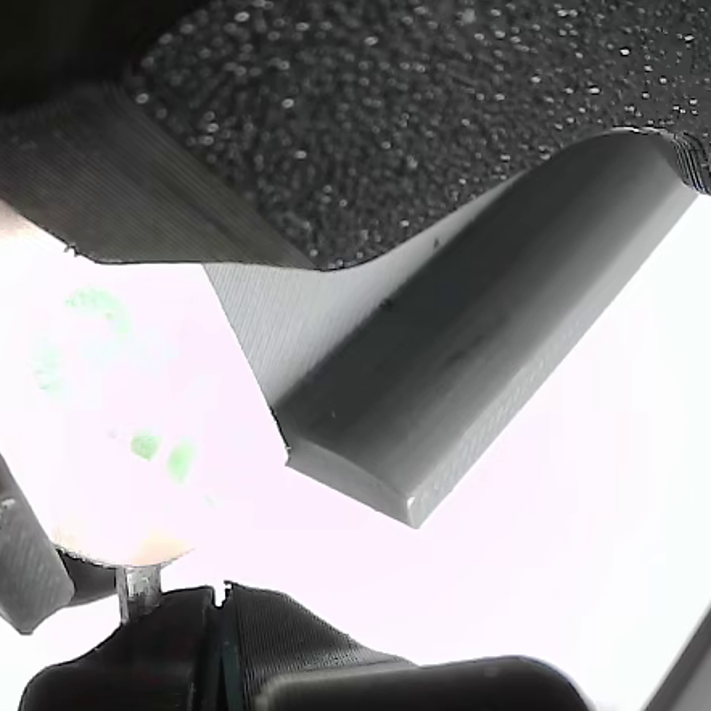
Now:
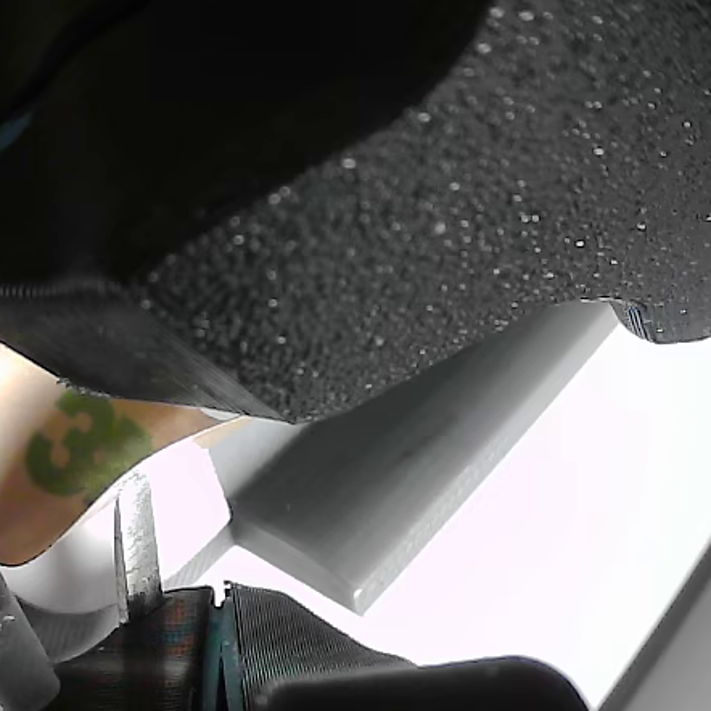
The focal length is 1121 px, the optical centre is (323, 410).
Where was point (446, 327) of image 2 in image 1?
[486, 150]
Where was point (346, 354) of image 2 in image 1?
[377, 179]
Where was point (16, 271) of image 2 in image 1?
[4, 92]
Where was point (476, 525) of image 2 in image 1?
[538, 475]
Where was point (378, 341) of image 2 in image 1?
[412, 163]
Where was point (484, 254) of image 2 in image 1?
[521, 56]
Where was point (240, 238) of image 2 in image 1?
[244, 16]
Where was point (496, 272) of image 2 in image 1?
[535, 81]
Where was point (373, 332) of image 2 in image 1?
[405, 150]
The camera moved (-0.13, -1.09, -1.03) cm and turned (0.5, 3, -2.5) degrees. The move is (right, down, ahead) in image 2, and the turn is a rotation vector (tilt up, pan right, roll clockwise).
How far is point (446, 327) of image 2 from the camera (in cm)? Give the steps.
Same point in image 1: (486, 150)
Lens distortion: too large to triangulate
Estimated depth ≈ 8.8 cm
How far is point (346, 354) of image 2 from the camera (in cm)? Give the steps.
Same point in image 1: (377, 179)
Lens distortion: small
With the camera's turn undone = (377, 179) rotated by (-0.5, -3, 2.5) degrees = (328, 191)
Disparity in y = 191 - 354 = -163 px
Pixels from centre = 191 - 410 = -219 px
Depth = (focal length · move down - pixels from centre · move ahead) / disparity = (1121 · (-1.09) - (-219) · (-1.03)) / (-163) = (-1221.89 - 225.57) / (-163) = -1447.46 / (-163) = 8.9 cm
